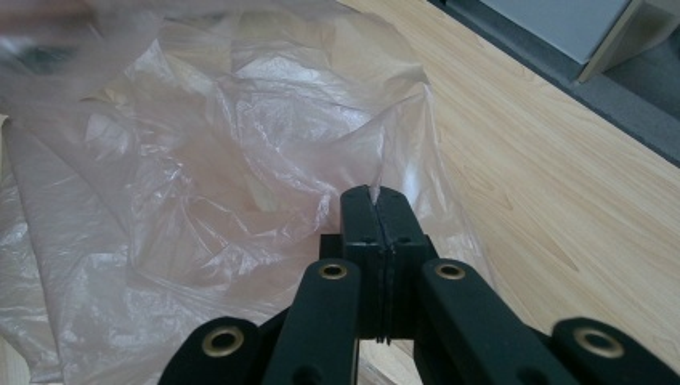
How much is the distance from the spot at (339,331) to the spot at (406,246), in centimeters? 3.2
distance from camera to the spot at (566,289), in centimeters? 28.0
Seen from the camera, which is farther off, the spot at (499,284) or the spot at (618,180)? spot at (618,180)
